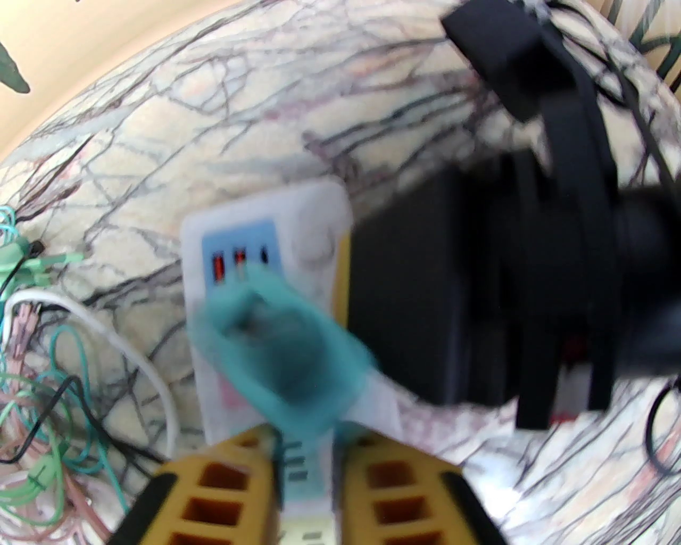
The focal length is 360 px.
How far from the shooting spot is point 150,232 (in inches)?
7.59

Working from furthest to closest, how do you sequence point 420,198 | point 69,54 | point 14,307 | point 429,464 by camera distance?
1. point 69,54
2. point 14,307
3. point 420,198
4. point 429,464

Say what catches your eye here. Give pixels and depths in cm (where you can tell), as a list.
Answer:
- teal plug [282, 347]
- white power strip [316, 212]: 14.8 cm

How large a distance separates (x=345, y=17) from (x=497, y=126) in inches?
5.85

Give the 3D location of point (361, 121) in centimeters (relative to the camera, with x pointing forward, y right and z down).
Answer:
(19.5, 2.9, -8.3)

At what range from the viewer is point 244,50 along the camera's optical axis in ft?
0.757

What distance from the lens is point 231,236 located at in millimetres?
150

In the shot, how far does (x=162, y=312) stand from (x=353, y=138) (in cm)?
14.3

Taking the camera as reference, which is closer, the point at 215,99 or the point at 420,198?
the point at 420,198

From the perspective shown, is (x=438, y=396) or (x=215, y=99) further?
(x=215, y=99)

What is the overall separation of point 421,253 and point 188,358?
13.4cm

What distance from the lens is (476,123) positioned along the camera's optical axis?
18.6 cm

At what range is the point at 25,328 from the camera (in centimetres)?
18.8

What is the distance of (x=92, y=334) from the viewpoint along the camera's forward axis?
17.9 centimetres

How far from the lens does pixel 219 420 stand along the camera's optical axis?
5.16 inches

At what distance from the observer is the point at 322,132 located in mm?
197

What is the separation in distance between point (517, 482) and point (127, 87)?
38.4cm

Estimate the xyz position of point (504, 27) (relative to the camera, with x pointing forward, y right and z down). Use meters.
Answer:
(0.085, 0.066, -0.080)
